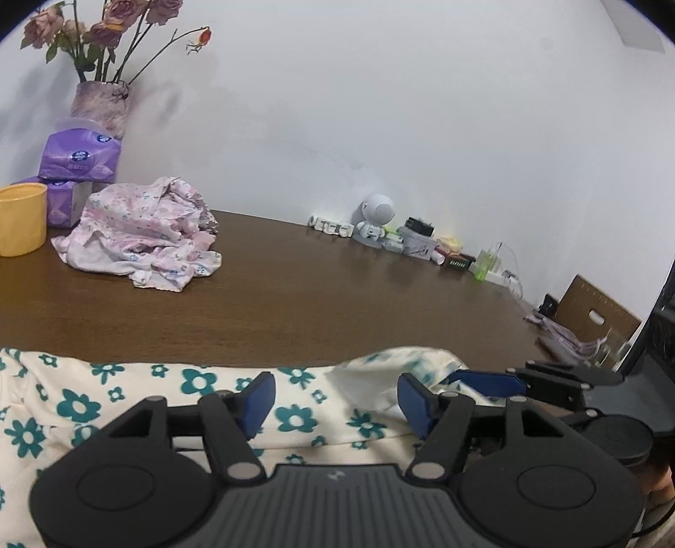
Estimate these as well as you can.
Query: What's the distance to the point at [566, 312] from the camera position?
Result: 1103 mm.
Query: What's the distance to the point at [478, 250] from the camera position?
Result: 1045 mm.
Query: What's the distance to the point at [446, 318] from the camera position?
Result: 514 mm.
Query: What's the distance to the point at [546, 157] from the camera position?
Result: 936 mm.
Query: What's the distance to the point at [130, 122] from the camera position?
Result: 467 mm.
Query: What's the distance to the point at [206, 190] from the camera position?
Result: 624 mm.
